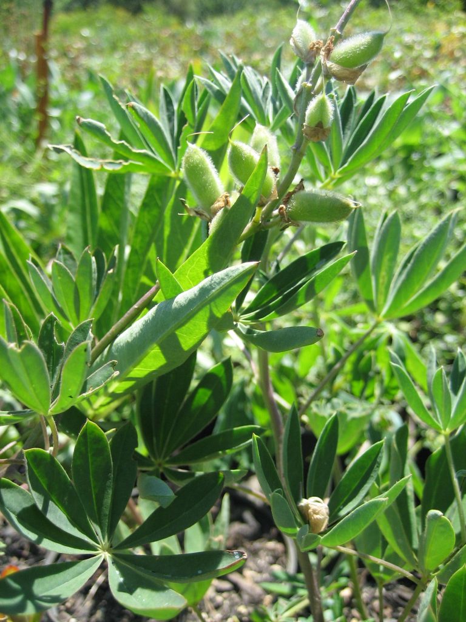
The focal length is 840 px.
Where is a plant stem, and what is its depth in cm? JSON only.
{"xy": [270, 407], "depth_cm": 32.7}
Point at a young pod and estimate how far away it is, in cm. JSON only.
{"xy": [202, 178], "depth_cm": 27.9}
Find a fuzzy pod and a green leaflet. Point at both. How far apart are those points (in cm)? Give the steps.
Fuzzy pod: pixel (318, 207), depth ≈ 26.8 cm
Green leaflet: pixel (175, 328), depth ≈ 25.9 cm
Gap in the image plane ≈ 5.9 cm
Depth gap = 26.8 - 25.9 = 0.9 cm
Total distance = √(gap in the image plane² + depth gap²) = √(5.9² + 0.9²) = 6.0 cm
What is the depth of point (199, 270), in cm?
27.1
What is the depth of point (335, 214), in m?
0.270
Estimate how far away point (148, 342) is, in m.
0.265
